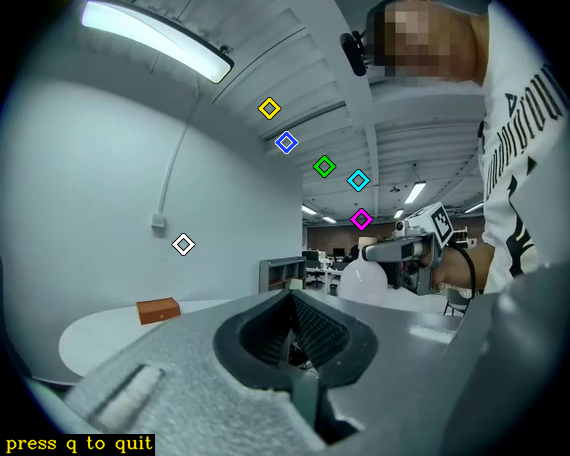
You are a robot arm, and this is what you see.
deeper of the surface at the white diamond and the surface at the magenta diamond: the surface at the magenta diamond
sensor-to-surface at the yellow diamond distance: 118 centimetres
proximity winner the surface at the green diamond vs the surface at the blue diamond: the surface at the blue diamond
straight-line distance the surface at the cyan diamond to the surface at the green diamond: 95 centimetres
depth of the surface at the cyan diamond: 267 centimetres
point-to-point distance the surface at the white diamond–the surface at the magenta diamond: 578 centimetres
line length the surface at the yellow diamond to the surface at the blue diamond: 44 centimetres
